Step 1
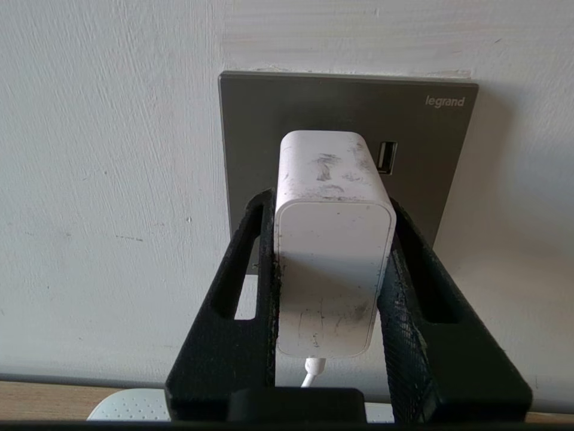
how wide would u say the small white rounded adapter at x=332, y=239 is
0.029 meters
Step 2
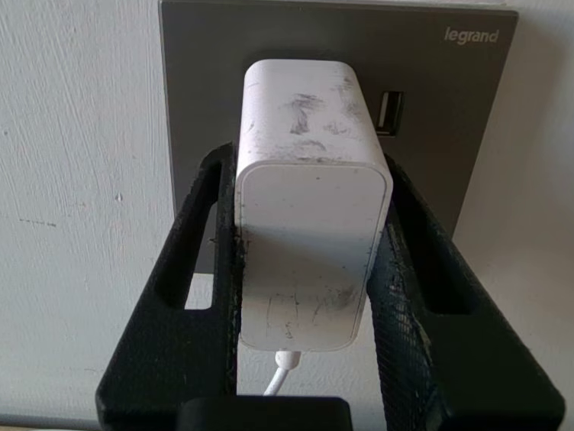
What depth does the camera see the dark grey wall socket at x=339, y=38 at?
0.129 meters
